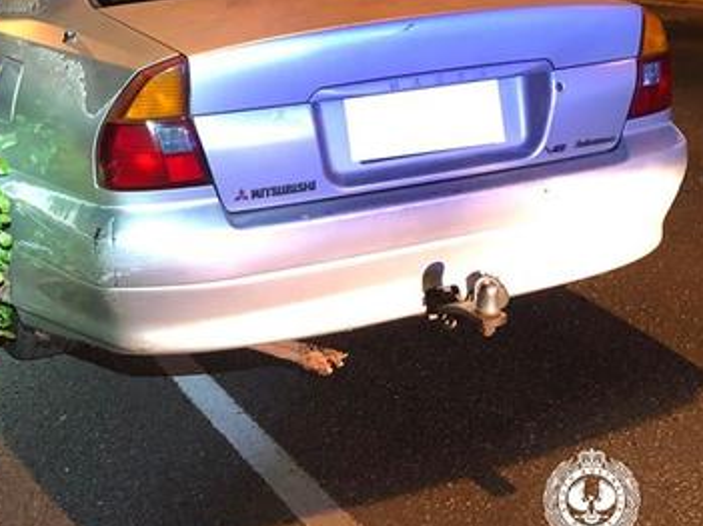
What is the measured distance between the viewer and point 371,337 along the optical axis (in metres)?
4.58

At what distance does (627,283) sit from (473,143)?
1.81m

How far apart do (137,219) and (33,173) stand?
50 centimetres

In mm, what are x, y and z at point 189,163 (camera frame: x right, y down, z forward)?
(-413, -255, 3233)

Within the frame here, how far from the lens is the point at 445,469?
12.0 feet

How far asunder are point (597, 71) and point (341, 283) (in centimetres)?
100

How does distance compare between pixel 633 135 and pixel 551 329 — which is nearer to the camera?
pixel 633 135

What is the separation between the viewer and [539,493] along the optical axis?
3.52 m

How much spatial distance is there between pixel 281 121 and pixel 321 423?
1.09 metres

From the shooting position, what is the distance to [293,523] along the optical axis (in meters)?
3.38

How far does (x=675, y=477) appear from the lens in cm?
358

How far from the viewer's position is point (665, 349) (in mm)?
4454

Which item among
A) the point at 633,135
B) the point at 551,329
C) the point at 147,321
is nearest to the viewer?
the point at 147,321

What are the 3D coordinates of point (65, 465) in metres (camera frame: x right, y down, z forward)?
(-0.84, 0.60, 3.72)

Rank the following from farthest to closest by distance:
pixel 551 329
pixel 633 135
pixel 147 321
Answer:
pixel 551 329 → pixel 633 135 → pixel 147 321

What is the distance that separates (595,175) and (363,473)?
109 centimetres

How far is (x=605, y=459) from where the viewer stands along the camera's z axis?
368 centimetres

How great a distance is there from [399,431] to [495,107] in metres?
1.03

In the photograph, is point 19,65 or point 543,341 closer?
point 19,65

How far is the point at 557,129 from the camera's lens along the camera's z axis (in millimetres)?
3650

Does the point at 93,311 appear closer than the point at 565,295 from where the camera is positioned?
Yes

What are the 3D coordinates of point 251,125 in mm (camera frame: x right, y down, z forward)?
(-256, -353, 3247)

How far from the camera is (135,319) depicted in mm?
3295
